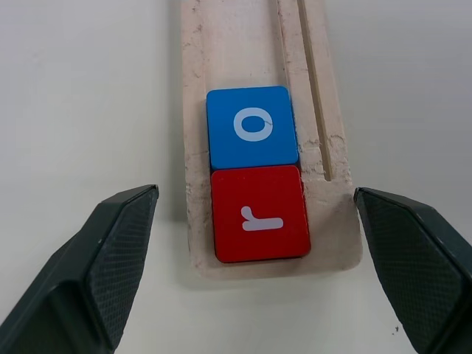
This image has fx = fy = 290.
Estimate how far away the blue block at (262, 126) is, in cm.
10.4
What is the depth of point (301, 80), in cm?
11.5
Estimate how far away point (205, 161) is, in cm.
10.6
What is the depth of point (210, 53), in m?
0.122
